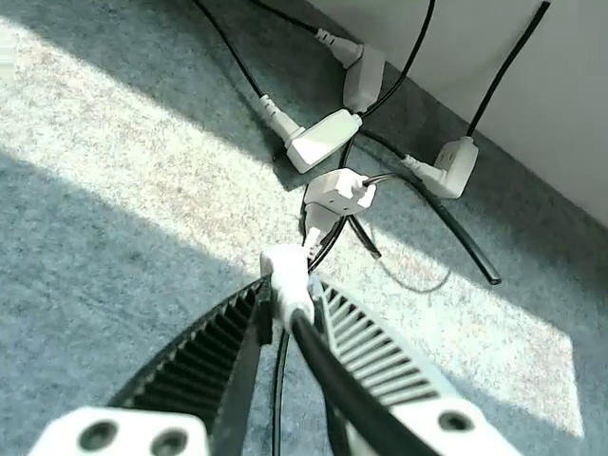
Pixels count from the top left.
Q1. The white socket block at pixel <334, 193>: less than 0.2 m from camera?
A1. no

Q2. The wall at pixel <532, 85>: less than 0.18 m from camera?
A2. no

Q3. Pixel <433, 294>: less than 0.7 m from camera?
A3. yes

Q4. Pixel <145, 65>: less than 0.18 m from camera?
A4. no

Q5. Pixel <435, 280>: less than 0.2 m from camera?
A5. no

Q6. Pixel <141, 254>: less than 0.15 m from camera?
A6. no

